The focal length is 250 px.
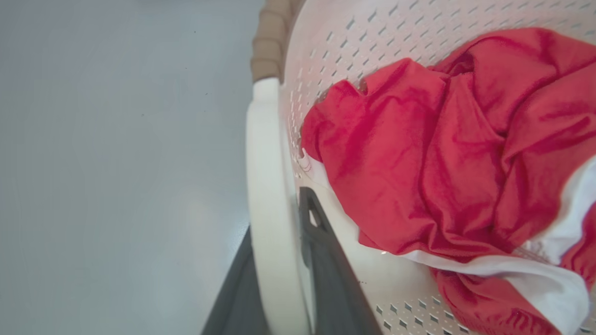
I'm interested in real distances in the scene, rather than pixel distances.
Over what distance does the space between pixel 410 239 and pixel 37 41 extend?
36.7 centimetres

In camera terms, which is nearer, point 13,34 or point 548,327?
point 548,327

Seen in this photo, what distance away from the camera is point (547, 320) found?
12.6 centimetres

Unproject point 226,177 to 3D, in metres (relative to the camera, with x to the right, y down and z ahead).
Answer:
(-0.063, 0.009, 0.219)

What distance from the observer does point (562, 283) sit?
124mm

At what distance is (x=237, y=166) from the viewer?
21.9 centimetres

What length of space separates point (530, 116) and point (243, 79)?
0.21 meters

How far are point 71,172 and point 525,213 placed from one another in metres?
0.34

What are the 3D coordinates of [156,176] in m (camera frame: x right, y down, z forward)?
(-0.124, 0.008, 0.215)

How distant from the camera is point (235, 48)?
219 millimetres

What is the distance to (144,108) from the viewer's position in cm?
21.4

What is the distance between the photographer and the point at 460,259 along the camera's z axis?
175 millimetres

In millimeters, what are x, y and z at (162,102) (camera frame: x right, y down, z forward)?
(-120, -58, 215)

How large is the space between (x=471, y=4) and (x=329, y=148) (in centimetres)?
12.4

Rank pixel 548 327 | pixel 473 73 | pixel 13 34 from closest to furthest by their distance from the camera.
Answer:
pixel 548 327, pixel 473 73, pixel 13 34

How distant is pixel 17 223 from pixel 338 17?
309 mm

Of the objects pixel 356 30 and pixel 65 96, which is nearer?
pixel 356 30

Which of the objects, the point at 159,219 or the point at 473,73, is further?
the point at 159,219

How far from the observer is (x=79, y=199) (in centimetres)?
21.1

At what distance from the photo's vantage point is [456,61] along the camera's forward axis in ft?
0.60

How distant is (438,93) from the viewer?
185 mm

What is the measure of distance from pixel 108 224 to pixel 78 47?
0.16 m

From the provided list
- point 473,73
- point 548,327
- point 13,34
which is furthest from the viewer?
point 13,34
